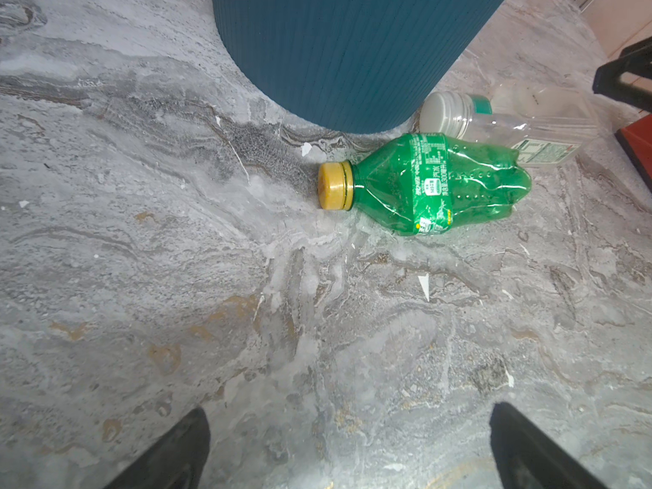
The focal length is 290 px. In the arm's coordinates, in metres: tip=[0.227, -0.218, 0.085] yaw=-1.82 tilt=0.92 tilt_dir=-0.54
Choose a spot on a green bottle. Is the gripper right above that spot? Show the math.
Green bottle: at (433, 183)
Where the gripper would land: (299, 409)
Error right in the image ≈ 0.077 m
Error up in the image ≈ 0.132 m
Image right, in the arm's axes = (cos(yaw), sin(yaw)) = (cos(-1.82), sin(-1.82)) = (-0.247, -0.969)
Image up, in the arm's axes = (-sin(yaw), cos(yaw)) = (0.969, -0.247)
Move = error right × image right + error up × image up = 0.077 × (-0.247, -0.969) + 0.132 × (0.969, -0.247) = (0.109, -0.107) m
Goal = tip + move = (0.227, -0.218) + (0.109, -0.107) = (0.336, -0.325) m
Length of the move = √(0.109² + (-0.107)²) = 0.153 m
Lined up (within 0.02 m)? 0.153 ≥ 0.02, so no
